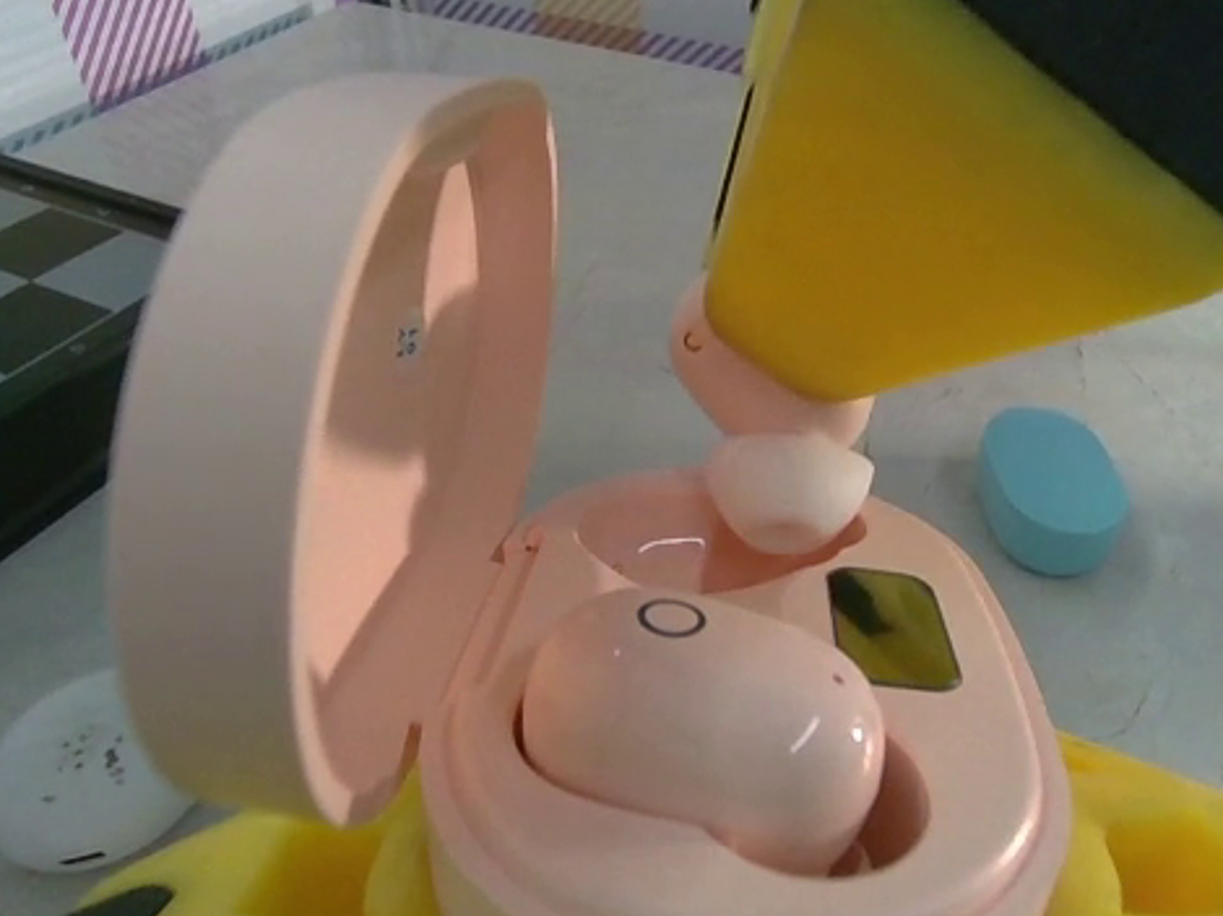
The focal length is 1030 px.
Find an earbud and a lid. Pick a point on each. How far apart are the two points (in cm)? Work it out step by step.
Earbud: pixel (693, 711), depth ≈ 5.5 cm
Lid: pixel (313, 232), depth ≈ 4.5 cm
Offset across the image ≈ 2.9 cm
Depth offset = 5.5 − 4.5 = 1.0 cm
Straight-line distance = √(offset across the image² + depth offset²) = √(2.9² + 1.0²) = 3.1 cm
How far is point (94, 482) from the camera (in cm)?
33.0
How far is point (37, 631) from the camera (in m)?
0.29
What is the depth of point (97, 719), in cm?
24.4
